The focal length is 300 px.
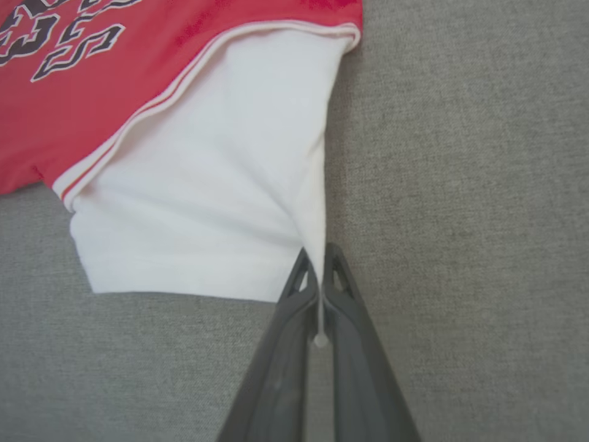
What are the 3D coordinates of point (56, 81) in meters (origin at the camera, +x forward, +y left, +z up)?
(0.186, 0.138, 0.081)

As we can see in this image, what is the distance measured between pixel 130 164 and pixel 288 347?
116 mm

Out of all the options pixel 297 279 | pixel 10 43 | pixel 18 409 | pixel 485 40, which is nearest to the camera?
pixel 297 279

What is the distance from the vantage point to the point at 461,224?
100mm

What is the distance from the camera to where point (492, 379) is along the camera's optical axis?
93 mm

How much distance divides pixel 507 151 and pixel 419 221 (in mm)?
41

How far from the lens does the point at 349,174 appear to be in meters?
0.117

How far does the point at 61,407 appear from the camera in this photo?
149mm

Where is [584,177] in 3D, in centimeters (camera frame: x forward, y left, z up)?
(9.0, -9.8, 1.5)

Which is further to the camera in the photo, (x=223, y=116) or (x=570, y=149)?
(x=223, y=116)

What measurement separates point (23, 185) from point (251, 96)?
0.139 meters

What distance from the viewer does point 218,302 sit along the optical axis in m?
0.124

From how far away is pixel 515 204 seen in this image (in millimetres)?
95

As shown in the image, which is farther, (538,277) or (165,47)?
(165,47)

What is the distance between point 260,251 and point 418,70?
0.098 m

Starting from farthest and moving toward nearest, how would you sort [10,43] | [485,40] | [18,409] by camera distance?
[10,43] > [18,409] > [485,40]

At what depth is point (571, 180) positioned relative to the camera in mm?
91

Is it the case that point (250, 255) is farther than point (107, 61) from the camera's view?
No

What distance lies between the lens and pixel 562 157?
94 mm

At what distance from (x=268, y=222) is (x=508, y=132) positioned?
0.312 ft

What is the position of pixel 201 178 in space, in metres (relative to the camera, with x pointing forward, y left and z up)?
(0.130, 0.038, 0.018)

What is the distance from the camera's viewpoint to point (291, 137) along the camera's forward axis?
0.378ft

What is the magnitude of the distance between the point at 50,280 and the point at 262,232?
0.116 metres
